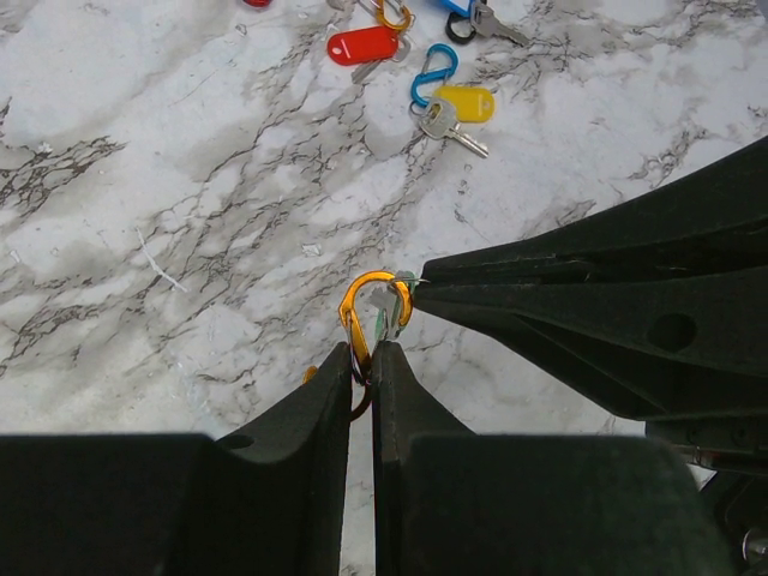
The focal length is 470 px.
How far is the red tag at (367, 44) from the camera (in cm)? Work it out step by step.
Actual size ≈ 4.9 cm
Edge pixels: (327, 52), (397, 39)
Size in pixels = √((397 - 327)² + (52 - 39)²) = 71 px
Depth = focal length × actual size / size in pixels = 470 × 4.9 / 71 = 32.4 cm
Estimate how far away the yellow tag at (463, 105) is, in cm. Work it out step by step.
Actual size ≈ 2.3 cm
Edge pixels: (463, 87), (463, 121)
Size in pixels = 121 - 87 = 34 px
Depth = focal length × actual size / size in pixels = 470 × 2.3 / 34 = 31.8 cm
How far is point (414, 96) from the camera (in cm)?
30.9
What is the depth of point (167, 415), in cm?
23.7
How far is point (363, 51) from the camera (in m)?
0.30
